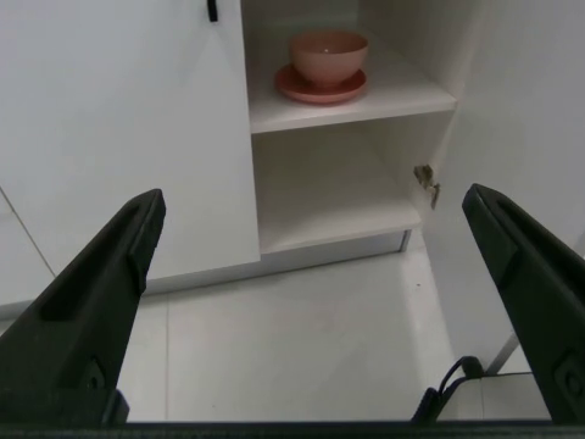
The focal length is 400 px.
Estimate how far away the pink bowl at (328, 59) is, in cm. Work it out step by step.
True span ≈ 12.3 cm
Opposite edges: (291, 59), (363, 59)
Apparent span = 363 - 291 = 72 px
Depth = focal length · true span / apparent span = 400 · 12.3 / 72 = 68.3 cm
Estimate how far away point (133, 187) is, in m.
0.625
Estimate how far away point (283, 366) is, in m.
0.746
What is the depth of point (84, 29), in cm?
47.7
